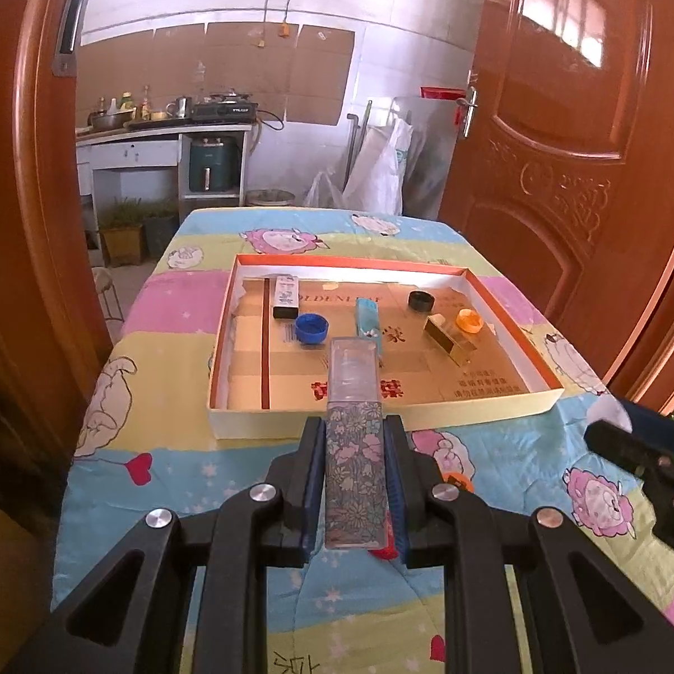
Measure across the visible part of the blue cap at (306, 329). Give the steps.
Real span ≈ 3.5 cm
Opposite edges: (292, 329), (328, 329)
Apparent span = 328 - 292 = 36 px
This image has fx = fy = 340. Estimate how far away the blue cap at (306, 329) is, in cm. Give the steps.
Distance from the camera = focal length × real span / apparent span = 340 × 3.5 / 36 = 33.1 cm
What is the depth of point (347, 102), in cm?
177.5
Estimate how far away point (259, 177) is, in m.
1.884
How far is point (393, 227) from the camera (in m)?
0.631
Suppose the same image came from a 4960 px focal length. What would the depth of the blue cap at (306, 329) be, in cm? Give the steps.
Distance from the camera = focal length × real span / apparent span = 4960 × 3.5 / 36 = 482.2 cm
